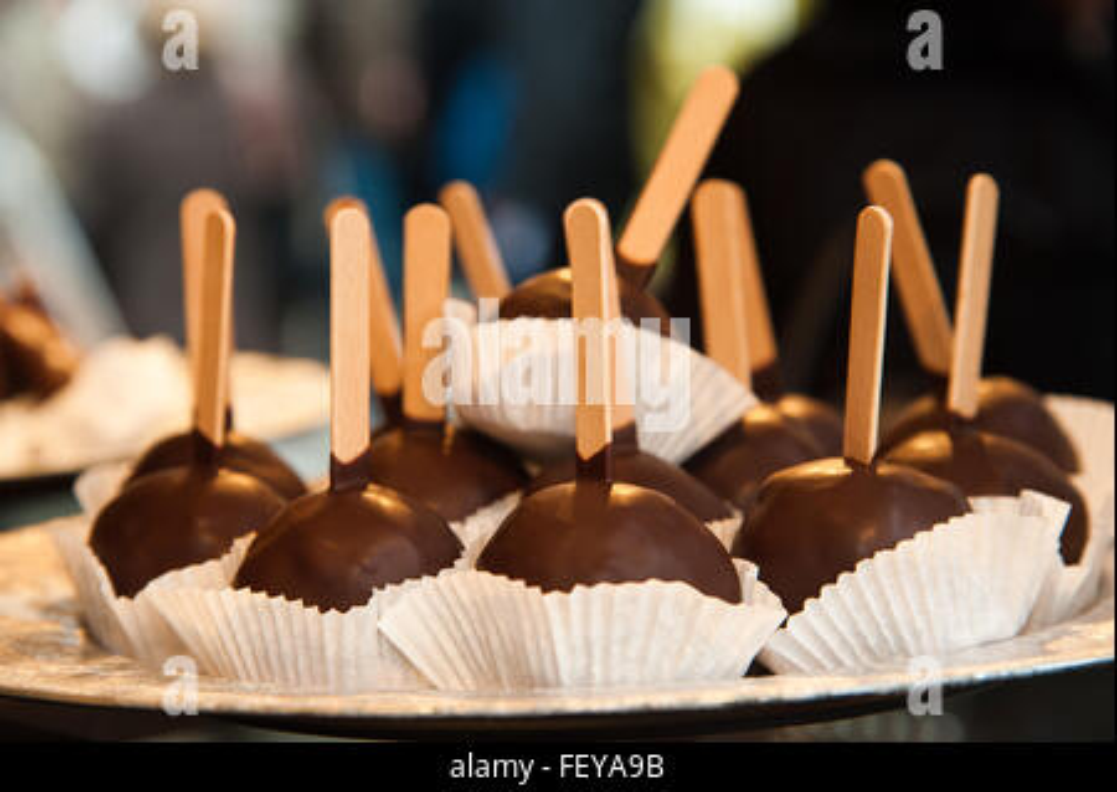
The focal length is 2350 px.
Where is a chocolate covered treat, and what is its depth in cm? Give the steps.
Pixel: (353, 507)
Edge pixels: (343, 607), (358, 214)
Apparent size = sqrt((358 - 343)^2 + (607 - 214)^2) = 393 px
True size: about 9.6 cm
Depth = focal length * true size / apparent size = 2350 * 9.6 / 393 = 57.4 cm
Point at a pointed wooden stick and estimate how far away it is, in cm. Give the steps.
Pixel: (592, 324)
Edge pixels: (587, 199), (606, 470)
Apparent size = sqrt((606 - 587)^2 + (470 - 199)^2) = 272 px
True size: about 6.6 cm
Depth = focal length * true size / apparent size = 2350 * 6.6 / 272 = 57.0 cm
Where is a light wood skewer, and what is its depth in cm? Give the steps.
Pixel: (867, 333)
Edge pixels: (860, 460), (874, 207)
Apparent size = sqrt((874 - 860)^2 + (460 - 207)^2) = 253 px
True size: about 6.3 cm
Depth = focal length * true size / apparent size = 2350 * 6.3 / 253 = 58.5 cm
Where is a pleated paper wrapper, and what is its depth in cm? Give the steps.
Pixel: (579, 631)
Edge pixels: (385, 631), (773, 631)
Apparent size = 773 - 385 = 388 px
True size: about 9.0 cm
Depth = focal length * true size / apparent size = 2350 * 9.0 / 388 = 54.5 cm
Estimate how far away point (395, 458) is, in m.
0.642
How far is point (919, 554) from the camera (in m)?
0.570
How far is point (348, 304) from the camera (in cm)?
58.5
